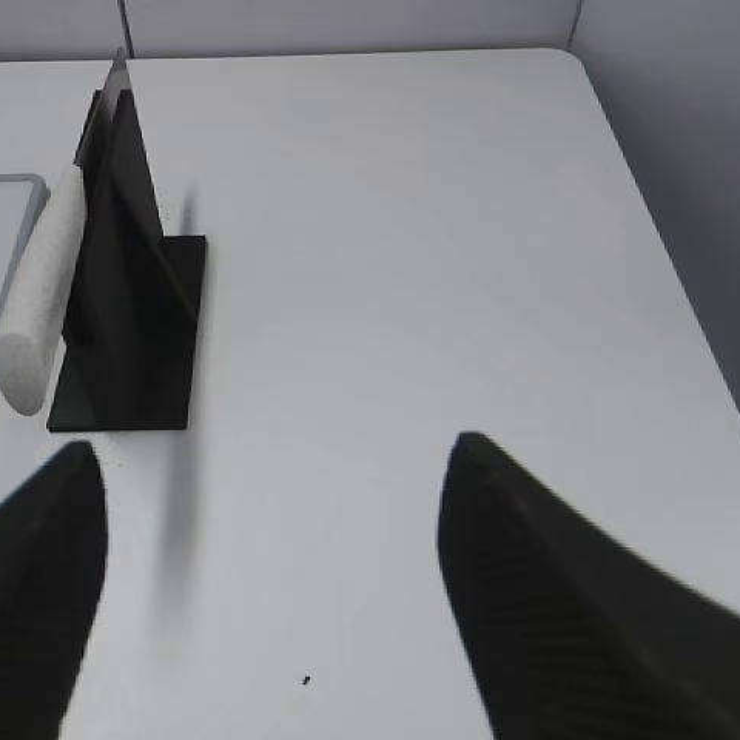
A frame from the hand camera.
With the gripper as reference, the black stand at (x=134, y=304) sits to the left.
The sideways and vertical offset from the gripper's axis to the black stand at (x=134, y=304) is 2.9 in to the left and 3.3 in down.
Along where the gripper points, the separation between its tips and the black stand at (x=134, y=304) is 11.8 in.
